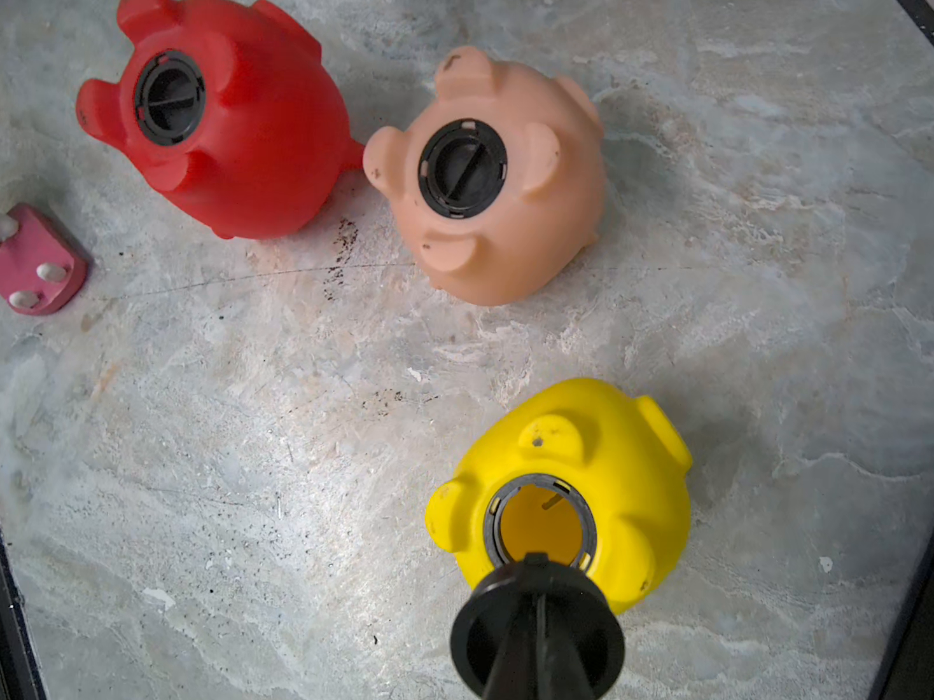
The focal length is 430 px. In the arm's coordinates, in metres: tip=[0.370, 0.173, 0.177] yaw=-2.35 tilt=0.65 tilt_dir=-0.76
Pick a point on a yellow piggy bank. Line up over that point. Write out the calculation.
Yellow piggy bank: pixel (566, 483)
Where the gripper would land: (533, 543)
Gap right in the picture ≈ 0.014 m
Gap up in the picture ≈ 0.025 m
Picture right, in the arm's axes = (cos(yaw), sin(yaw)) = (cos(-2.35), sin(-2.35)) = (-0.703, -0.711)
Picture up, in the arm's axes = (-sin(yaw), cos(yaw)) = (0.711, -0.703)
Move = gap right * picture right + gap up * picture up = 0.014 * (-0.703, -0.711) + 0.025 * (0.711, -0.703) = (0.008, -0.028) m
Goal = tip + move = (0.370, 0.173) + (0.008, -0.028) = (0.378, 0.145) m
Distance to move = sqrt(0.008^2 + (-0.028)^2) = 0.029 m
Lined up to begin with (within 0.02 m)? 0.029 >= 0.02, so no
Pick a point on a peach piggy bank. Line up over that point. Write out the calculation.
Peach piggy bank: pixel (490, 178)
Where the gripper would land: (533, 543)
Gap right in the picture ≈ -0.022 m
Gap up in the picture ≈ 0.156 m
Picture right, in the arm's axes = (cos(yaw), sin(yaw)) = (cos(-2.35), sin(-2.35)) = (-0.703, -0.711)
Picture up, in the arm's axes = (-sin(yaw), cos(yaw)) = (0.711, -0.703)
Move = gap right * picture right + gap up * picture up = -0.022 * (-0.703, -0.711) + 0.156 * (0.711, -0.703) = (0.126, -0.094) m
Goal = tip + move = (0.370, 0.173) + (0.126, -0.094) = (0.496, 0.079) m
Distance to move = sqrt(0.126^2 + (-0.094)^2) = 0.157 m
Lined up to begin with (within 0.02 m)? 0.157 >= 0.02, so no
